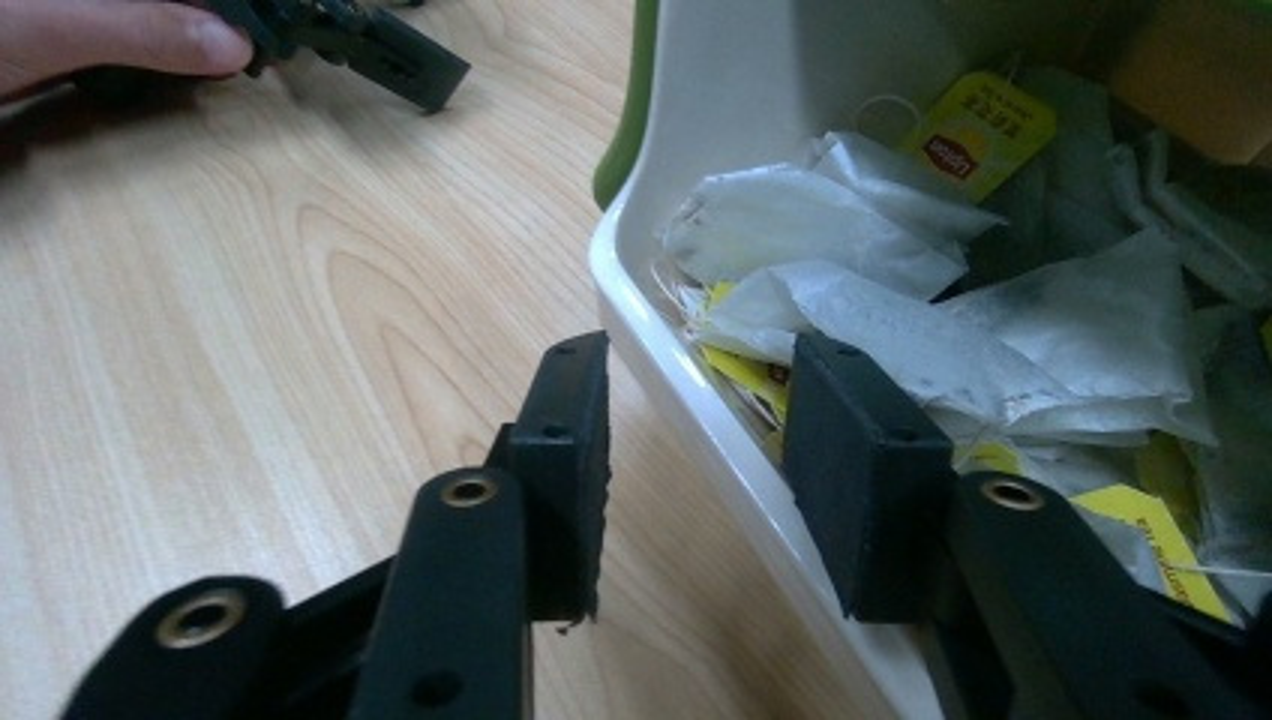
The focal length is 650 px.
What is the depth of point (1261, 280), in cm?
11.2
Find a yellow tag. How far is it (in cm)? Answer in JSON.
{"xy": [988, 127], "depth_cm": 14.7}
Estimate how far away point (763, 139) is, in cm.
13.5
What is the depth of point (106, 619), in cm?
14.8
